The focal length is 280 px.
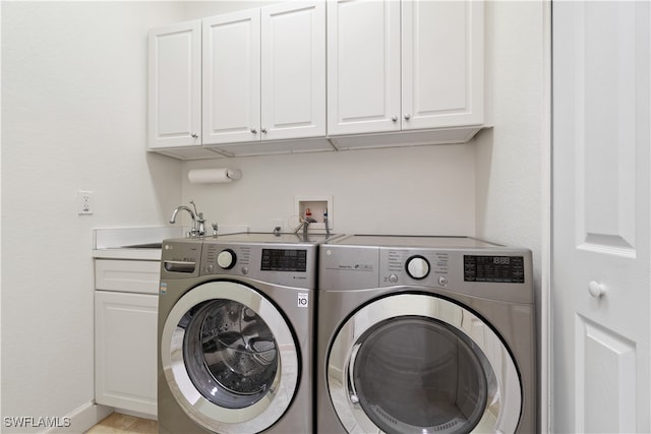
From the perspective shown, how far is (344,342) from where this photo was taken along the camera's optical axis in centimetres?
98

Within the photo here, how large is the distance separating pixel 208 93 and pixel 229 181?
594 mm

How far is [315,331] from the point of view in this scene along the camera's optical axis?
105 centimetres

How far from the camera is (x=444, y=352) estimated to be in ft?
3.18

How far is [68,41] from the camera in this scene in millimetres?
1396

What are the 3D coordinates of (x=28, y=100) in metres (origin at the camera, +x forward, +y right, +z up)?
(1.24, -1.31, 0.52)

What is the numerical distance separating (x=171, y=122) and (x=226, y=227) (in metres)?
0.77

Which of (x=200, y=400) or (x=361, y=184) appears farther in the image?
(x=361, y=184)

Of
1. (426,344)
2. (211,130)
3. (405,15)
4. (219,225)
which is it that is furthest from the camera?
(219,225)

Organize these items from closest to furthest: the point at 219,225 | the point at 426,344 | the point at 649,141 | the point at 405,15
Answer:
1. the point at 649,141
2. the point at 426,344
3. the point at 405,15
4. the point at 219,225

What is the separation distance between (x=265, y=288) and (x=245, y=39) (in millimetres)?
1481

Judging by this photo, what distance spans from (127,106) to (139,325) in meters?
1.29

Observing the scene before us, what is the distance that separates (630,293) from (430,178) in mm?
1203

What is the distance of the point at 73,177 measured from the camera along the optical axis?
142 centimetres

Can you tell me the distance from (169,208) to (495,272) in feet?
6.76

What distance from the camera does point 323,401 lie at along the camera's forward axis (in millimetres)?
1015

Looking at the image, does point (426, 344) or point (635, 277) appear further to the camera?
point (426, 344)

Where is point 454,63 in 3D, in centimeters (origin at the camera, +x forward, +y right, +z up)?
(139, 63, 76)

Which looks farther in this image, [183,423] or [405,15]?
[405,15]

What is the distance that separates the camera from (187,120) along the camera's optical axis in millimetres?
1770

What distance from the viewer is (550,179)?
0.94 metres

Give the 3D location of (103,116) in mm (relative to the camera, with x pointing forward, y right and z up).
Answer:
(1565, -1236, 560)

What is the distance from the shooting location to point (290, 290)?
1.06 m
